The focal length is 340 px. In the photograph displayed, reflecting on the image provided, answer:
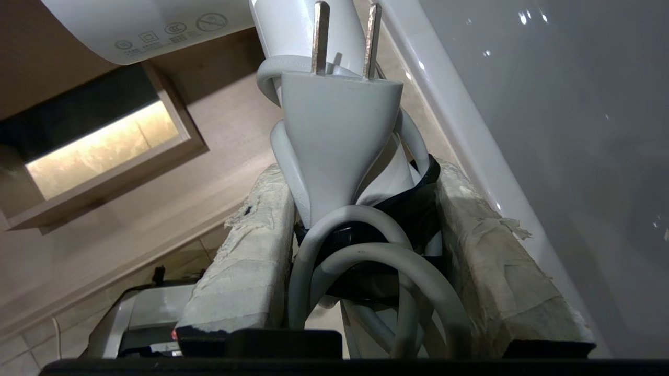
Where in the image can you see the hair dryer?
[334,141]

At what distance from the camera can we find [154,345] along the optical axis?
2.560 feet
